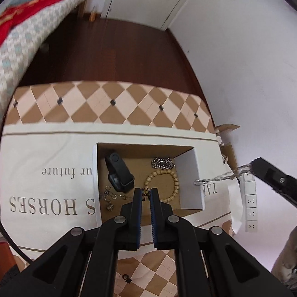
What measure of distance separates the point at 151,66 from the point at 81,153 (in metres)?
1.137

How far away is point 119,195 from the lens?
24.2 centimetres

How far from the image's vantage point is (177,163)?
0.986 feet

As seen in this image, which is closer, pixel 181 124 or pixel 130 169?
pixel 130 169

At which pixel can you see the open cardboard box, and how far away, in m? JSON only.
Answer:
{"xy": [189, 180], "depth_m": 0.261}

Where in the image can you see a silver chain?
[219, 177]

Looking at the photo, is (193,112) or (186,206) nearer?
(186,206)

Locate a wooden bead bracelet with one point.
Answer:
(163,185)

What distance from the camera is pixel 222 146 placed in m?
0.843

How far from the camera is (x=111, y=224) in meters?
0.068

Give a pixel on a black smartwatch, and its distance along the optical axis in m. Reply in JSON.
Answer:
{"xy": [120, 173], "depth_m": 0.205}

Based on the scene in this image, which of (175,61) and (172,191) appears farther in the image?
(175,61)

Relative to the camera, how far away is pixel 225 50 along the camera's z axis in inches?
31.29

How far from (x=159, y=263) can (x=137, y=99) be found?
1.243 ft

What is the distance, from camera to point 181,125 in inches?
14.06

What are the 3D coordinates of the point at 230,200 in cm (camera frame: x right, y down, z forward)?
(48.6, 29.6, 67.8)

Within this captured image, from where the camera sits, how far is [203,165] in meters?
0.346

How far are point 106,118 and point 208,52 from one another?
1252 millimetres

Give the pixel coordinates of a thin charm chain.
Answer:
(111,197)

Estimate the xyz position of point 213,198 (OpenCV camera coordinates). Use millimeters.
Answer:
(175, 132, 330)

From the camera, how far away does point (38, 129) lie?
0.213 m

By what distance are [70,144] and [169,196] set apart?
8.82 inches
